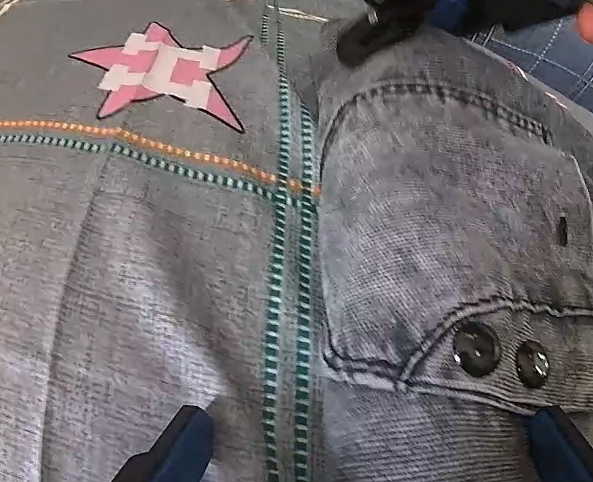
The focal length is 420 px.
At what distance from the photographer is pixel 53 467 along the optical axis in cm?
9.3

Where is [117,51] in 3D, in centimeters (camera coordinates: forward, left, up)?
(20.0, 10.1, 10.4)

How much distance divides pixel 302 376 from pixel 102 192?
9.9cm

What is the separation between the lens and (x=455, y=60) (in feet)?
0.484

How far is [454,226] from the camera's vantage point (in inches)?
4.72

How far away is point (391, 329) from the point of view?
0.353 ft

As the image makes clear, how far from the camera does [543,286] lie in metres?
0.117

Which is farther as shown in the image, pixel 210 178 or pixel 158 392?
pixel 210 178

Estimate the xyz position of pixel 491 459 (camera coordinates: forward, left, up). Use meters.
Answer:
(0.090, -0.049, -0.056)

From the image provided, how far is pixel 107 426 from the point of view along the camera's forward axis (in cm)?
10.6

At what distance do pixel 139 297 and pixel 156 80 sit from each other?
0.116 metres

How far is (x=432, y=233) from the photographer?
0.119 m

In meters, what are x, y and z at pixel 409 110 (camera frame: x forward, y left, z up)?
(0.140, -0.038, 0.047)

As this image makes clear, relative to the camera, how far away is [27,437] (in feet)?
0.312

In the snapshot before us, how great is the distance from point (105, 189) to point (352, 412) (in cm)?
11.7

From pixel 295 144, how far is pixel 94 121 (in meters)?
0.092

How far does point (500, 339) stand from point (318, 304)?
6.5 centimetres

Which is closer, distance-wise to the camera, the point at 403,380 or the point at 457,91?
the point at 403,380

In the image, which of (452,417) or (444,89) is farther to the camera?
(444,89)

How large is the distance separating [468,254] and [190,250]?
0.091 m

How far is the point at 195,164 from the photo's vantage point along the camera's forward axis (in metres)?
0.166
